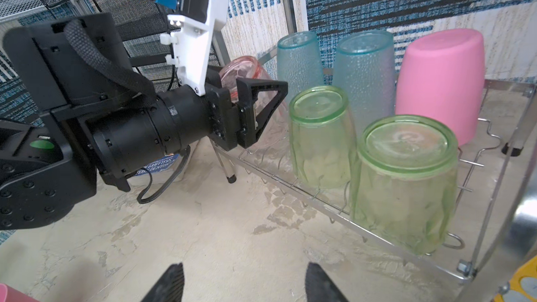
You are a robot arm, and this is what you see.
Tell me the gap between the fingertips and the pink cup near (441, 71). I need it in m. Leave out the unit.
0.259

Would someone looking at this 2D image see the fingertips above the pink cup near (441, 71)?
no

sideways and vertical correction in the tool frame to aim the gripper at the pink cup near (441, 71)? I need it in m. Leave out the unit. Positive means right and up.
[0.195, 0.058]

